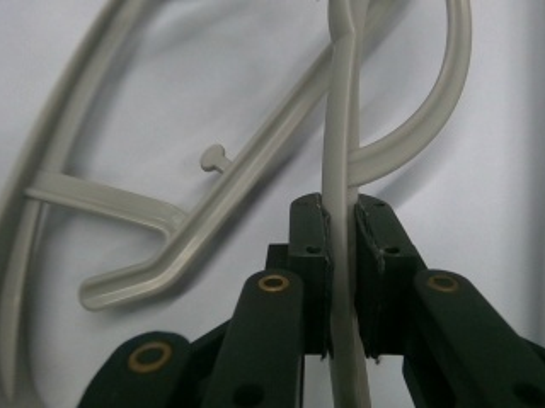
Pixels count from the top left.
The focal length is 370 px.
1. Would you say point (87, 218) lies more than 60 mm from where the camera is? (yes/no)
Yes
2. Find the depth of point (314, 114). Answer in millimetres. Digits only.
148
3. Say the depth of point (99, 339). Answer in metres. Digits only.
0.124
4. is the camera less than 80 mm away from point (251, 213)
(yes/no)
No
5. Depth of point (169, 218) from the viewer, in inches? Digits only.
5.0
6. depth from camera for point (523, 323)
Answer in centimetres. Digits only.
11.4
